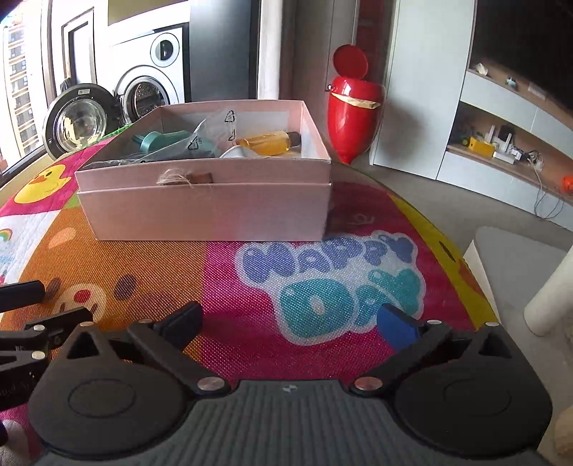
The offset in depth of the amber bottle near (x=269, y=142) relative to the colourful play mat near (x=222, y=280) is 5.0 inches.
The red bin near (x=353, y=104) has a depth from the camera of 38.9 inches.
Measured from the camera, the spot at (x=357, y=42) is 43.7 inches away.
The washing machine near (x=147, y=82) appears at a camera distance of 43.7 inches.
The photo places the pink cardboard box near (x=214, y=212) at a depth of 7.1 inches.
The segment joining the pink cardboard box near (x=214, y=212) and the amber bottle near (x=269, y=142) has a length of 6.3 inches.
